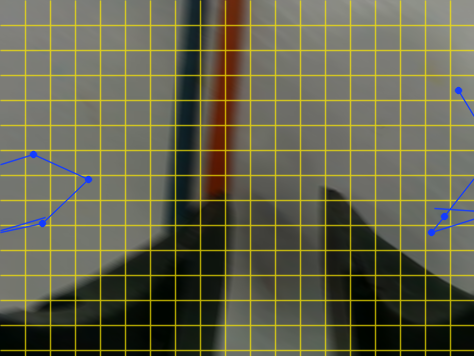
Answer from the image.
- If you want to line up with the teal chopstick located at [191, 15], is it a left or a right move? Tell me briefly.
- My answer: left.
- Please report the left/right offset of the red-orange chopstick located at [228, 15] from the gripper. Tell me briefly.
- Estimate: 1.5 centimeters left.
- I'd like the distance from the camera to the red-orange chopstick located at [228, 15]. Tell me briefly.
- Around 16.0 centimeters.
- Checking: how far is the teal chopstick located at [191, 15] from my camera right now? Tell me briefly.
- Roughly 16.1 centimeters from the viewpoint.
